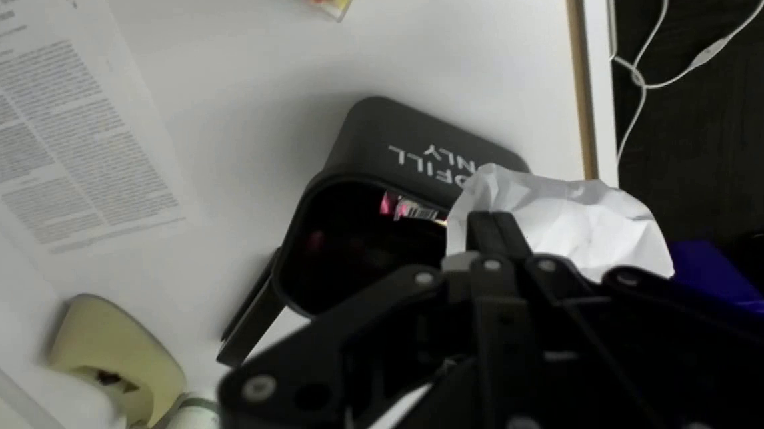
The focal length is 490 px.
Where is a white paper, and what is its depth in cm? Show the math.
Position in the image: (585, 221)
Opposite edges: (454, 204), (665, 244)
Apparent size = √((665 − 454)² + (244 − 204)²) = 215 px
Real size ≈ 7.9 cm
Depth = focal length × real size / apparent size = 490 × 7.9 / 215 = 18.0 cm
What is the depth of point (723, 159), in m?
1.309
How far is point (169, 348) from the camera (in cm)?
62.8
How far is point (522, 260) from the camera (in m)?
0.135
